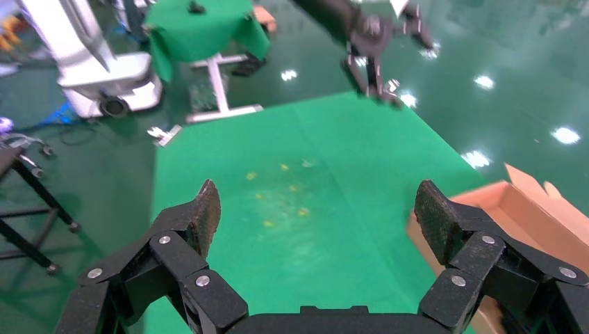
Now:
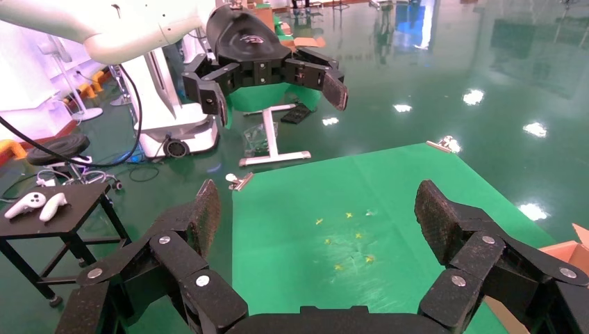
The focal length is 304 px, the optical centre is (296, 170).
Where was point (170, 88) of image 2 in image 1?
[97, 36]
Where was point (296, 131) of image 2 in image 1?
[248, 85]
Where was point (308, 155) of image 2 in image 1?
[260, 108]
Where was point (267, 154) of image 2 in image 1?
[216, 109]
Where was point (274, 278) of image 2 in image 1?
hidden
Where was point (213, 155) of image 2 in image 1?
[158, 113]
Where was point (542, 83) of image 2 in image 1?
[492, 33]
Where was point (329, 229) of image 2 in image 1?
[262, 183]
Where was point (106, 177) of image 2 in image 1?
[31, 142]
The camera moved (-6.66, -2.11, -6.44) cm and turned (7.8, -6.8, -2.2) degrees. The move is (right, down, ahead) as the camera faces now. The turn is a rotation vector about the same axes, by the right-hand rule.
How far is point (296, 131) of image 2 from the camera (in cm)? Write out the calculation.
Match in image 1: (248, 85)
Lens distortion: small
With the camera's turn undone = (248, 85) rotated by (-7.8, 6.8, 2.2) degrees = (288, 128)
Disparity in x = 288 - 296 = -8 px, too small to triangulate
Depth ≈ 250.7 cm
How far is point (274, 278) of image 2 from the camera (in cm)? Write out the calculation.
Match in image 1: hidden, so can't triangulate
Depth ≈ 53.4 cm
